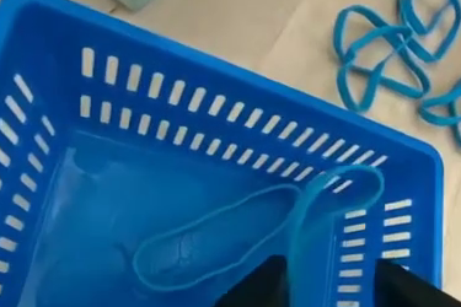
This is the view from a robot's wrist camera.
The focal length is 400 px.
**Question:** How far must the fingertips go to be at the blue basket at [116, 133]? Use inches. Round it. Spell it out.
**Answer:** four inches

